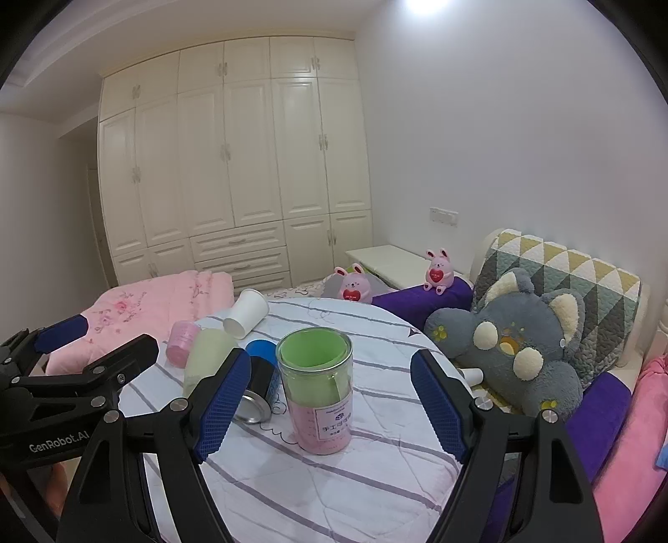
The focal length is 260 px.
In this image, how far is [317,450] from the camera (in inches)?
9.37

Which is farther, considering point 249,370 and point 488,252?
point 488,252

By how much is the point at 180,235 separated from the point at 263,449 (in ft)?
6.67

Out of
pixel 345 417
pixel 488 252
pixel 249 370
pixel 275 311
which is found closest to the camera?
pixel 249 370

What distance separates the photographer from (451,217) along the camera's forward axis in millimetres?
1318

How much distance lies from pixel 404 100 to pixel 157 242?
2.17m

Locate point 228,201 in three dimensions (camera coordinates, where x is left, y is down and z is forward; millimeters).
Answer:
(798, -677, 1865)

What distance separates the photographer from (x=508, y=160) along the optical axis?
839 mm

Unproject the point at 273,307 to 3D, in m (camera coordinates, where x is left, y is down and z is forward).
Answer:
(0.130, 0.049, 0.590)

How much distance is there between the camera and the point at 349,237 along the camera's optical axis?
2.27 metres

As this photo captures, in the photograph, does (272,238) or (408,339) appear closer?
(408,339)

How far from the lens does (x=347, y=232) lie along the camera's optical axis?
7.380ft

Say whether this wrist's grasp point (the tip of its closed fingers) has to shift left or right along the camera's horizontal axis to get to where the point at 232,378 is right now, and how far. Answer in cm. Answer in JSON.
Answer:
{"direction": "left", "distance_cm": 4.0}

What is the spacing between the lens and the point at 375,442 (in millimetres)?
247

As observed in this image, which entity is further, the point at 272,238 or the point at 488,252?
the point at 272,238

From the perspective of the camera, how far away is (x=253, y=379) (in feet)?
0.95

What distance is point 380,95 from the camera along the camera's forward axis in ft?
5.24

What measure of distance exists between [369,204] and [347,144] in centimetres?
57.9

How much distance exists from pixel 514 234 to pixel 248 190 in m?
1.83

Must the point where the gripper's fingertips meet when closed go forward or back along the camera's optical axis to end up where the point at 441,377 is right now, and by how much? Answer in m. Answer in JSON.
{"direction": "back", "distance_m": 0.041}

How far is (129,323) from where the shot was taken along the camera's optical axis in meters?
0.88

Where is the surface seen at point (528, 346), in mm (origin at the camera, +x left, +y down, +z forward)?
(-556, 167, 549)

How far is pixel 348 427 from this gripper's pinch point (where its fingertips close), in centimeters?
15.9

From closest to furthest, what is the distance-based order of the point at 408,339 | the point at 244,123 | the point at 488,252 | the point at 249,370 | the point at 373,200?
1. the point at 249,370
2. the point at 408,339
3. the point at 488,252
4. the point at 244,123
5. the point at 373,200

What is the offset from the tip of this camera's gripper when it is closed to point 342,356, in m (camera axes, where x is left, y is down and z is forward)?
(-0.010, 0.023, 0.085)

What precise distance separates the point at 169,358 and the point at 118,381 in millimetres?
355

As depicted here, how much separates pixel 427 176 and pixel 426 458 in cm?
157.0
